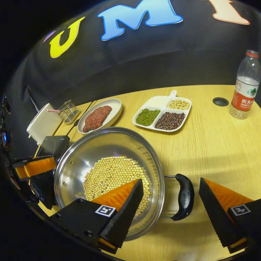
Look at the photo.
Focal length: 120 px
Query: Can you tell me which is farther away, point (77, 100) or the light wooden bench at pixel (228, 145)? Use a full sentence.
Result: Comparing how far point (77, 100) and the light wooden bench at pixel (228, 145) are from the camera, the farther is point (77, 100).
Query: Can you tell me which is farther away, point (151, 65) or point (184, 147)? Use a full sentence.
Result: Comparing how far point (151, 65) and point (184, 147) are from the camera, the farther is point (151, 65).
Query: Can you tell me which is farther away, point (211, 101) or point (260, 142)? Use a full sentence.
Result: Comparing how far point (211, 101) and point (260, 142) are from the camera, the farther is point (211, 101).
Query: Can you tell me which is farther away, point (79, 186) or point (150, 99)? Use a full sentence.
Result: Comparing how far point (79, 186) and point (150, 99) are from the camera, the farther is point (150, 99).
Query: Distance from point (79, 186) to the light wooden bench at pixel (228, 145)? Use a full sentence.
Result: The light wooden bench at pixel (228, 145) and point (79, 186) sit about 15.3 inches from each other.
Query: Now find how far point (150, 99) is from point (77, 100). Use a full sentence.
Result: Going straight from point (77, 100) to point (150, 99) covers 22.3 inches.
